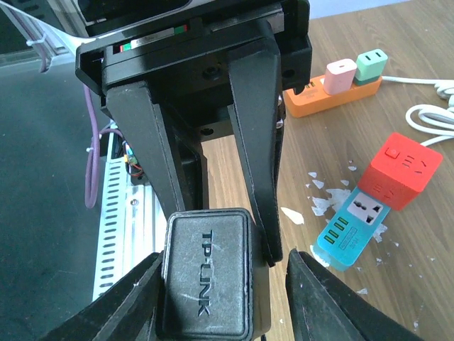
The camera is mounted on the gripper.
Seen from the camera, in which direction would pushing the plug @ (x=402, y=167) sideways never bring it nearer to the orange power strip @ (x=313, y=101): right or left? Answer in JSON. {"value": "right"}
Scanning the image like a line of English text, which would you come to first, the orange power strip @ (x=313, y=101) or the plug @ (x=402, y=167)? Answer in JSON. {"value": "the orange power strip"}
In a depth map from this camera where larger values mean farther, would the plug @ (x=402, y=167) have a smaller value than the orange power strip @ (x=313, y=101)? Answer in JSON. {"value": "yes"}
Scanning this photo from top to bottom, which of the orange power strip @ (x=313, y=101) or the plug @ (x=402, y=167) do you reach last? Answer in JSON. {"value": "the plug"}
